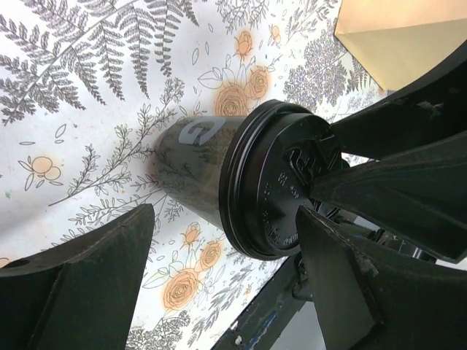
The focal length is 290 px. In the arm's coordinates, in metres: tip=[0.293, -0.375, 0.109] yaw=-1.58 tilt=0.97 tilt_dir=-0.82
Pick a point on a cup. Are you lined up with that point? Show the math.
Cup: pixel (242, 171)
Where the gripper would land, going straight down: (225, 212)
Offset right in the picture ~ -0.002 m
Offset up in the picture ~ 0.025 m
Picture right, in the arm's axes = (cos(yaw), sin(yaw)) = (cos(-1.58), sin(-1.58)) = (-0.009, -1.000)
Picture up, in the arm's axes = (-sin(yaw), cos(yaw)) = (1.000, -0.009)
Move = offset right * picture right + offset up * picture up = -0.002 * (-0.009, -1.000) + 0.025 * (1.000, -0.009) = (0.025, 0.002) m
Target = tip + move = (0.293, -0.375) + (0.025, 0.002) = (0.318, -0.373) m
Distance to move = sqrt(0.025**2 + 0.002**2) = 0.025 m
Lined up (within 0.02 m)? 0.025 >= 0.02, so no
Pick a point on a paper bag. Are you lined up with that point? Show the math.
Paper bag: pixel (398, 38)
Where the gripper would land, going straight down: (225, 212)
Offset right in the picture ~ 0.282 m
Offset up in the picture ~ 0.123 m
Picture right, in the arm's axes = (cos(yaw), sin(yaw)) = (cos(-1.58), sin(-1.58)) = (-0.009, -1.000)
Picture up, in the arm's axes = (-sin(yaw), cos(yaw)) = (1.000, -0.009)
Move = offset right * picture right + offset up * picture up = 0.282 * (-0.009, -1.000) + 0.123 * (1.000, -0.009) = (0.120, -0.283) m
Target = tip + move = (0.293, -0.375) + (0.120, -0.283) = (0.413, -0.658) m
Distance to move = sqrt(0.120**2 + (-0.283)**2) = 0.307 m
Lined up (within 0.02 m)? 0.307 >= 0.02, so no
